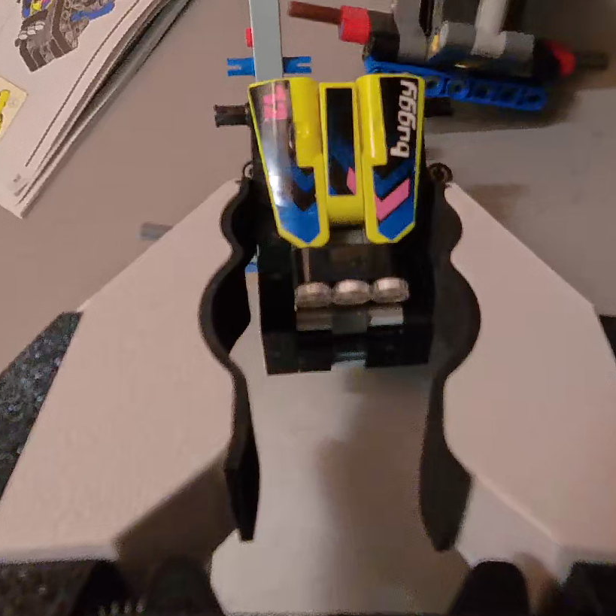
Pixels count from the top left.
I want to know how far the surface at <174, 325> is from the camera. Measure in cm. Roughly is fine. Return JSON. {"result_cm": 9}
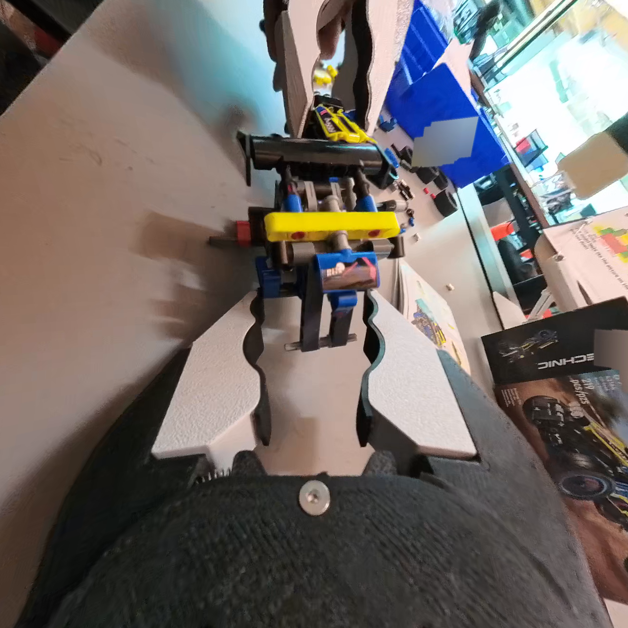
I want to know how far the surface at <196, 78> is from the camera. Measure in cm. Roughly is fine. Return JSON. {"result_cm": 20}
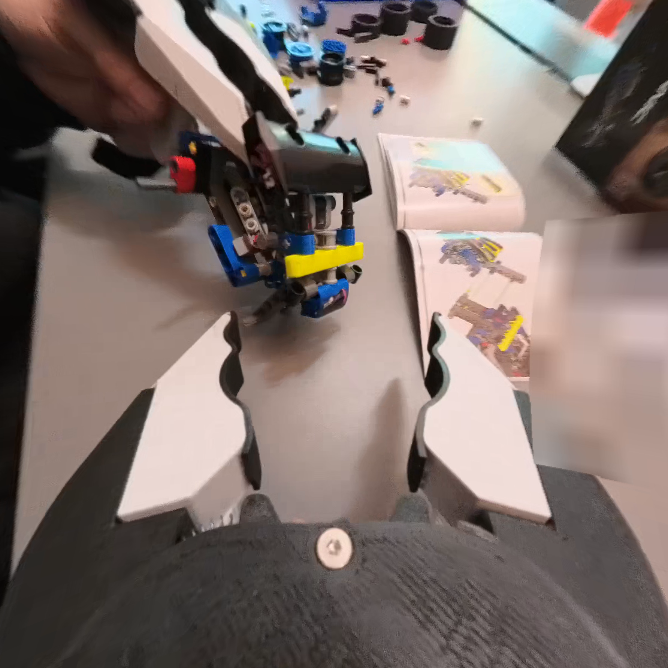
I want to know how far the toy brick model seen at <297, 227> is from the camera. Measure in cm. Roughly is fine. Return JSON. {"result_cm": 13}
